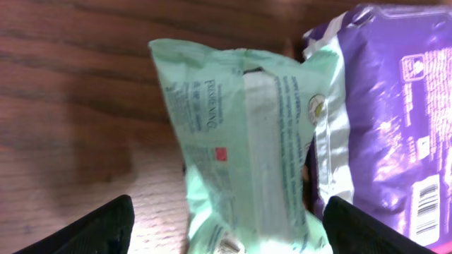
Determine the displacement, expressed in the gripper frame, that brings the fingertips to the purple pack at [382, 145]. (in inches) 3 to the right / 1 up / 1 forward
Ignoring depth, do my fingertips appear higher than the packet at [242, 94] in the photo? no
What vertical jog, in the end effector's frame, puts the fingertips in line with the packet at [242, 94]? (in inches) 2 up
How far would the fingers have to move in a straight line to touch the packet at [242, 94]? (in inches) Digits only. 2
